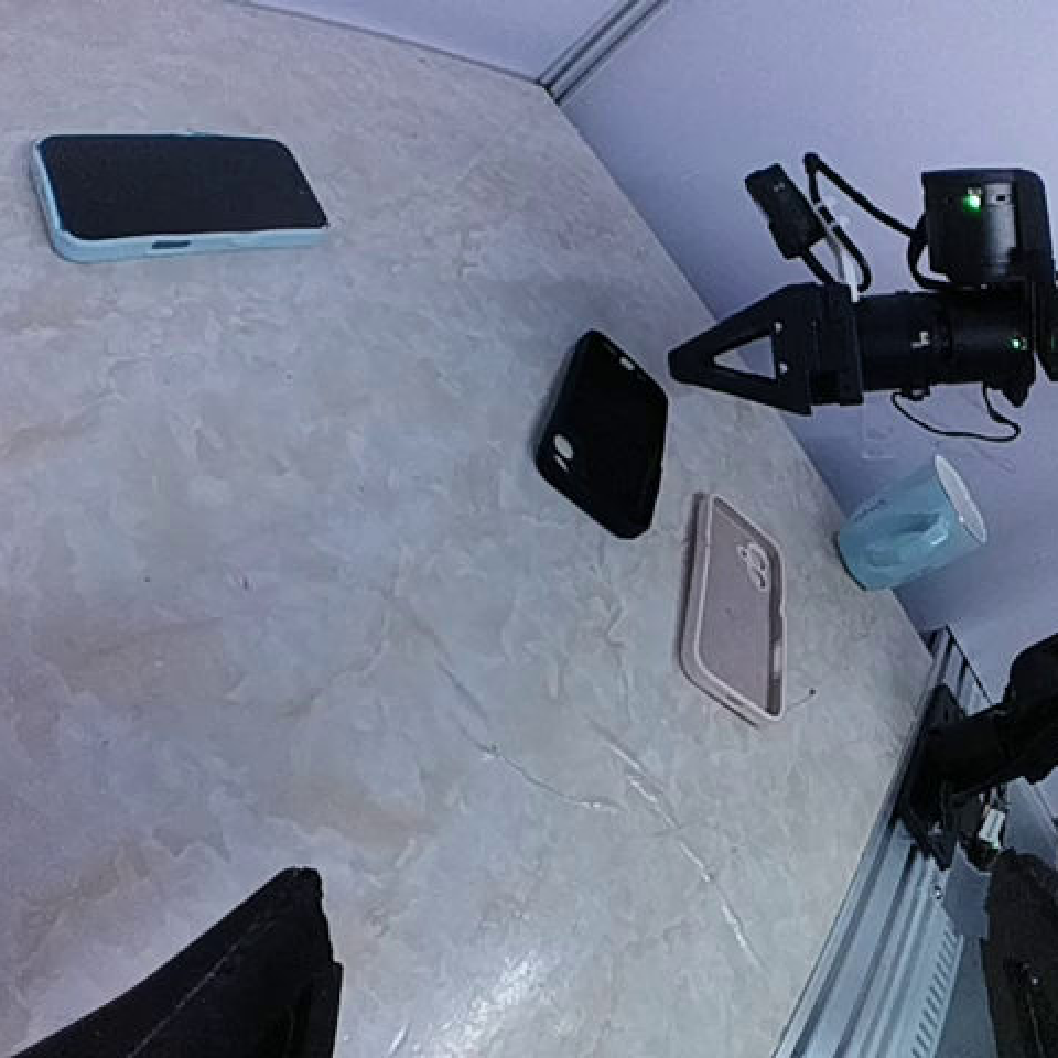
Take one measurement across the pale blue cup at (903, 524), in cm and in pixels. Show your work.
Physical size ≈ 7.5 cm
Edge pixels: (886, 491), (930, 572)
Size in the image = √((930 − 886)² + (572 − 491)²) = 92 px
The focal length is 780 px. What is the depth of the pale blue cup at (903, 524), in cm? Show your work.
Distance = focal length × physical size / size in the image = 780 × 7.5 / 92 = 63.6 cm
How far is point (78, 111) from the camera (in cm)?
26.7
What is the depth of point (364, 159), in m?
0.42
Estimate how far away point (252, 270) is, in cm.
31.6
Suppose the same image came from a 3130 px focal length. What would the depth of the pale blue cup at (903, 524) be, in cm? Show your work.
Distance = focal length × physical size / size in the image = 3130 × 7.5 / 92 = 255.2 cm
